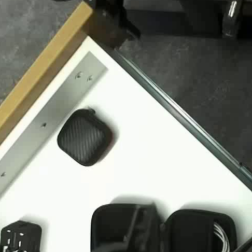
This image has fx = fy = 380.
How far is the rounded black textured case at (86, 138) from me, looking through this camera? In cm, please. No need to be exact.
roughly 57 centimetres
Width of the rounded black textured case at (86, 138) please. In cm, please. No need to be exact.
roughly 8 centimetres
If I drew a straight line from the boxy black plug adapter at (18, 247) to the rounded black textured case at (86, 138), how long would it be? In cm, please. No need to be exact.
roughly 22 centimetres
